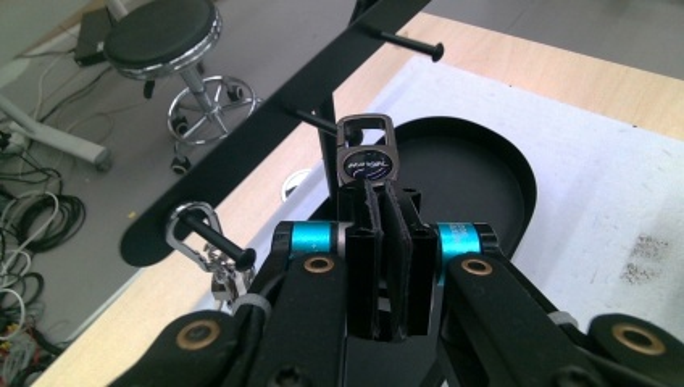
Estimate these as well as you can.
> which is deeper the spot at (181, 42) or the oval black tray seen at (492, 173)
The spot at (181, 42).
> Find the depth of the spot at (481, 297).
6.2 cm.
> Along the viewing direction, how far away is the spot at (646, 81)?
41.0 cm.
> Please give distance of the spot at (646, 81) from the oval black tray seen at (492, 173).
24.9 cm.
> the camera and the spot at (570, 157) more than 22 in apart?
No.
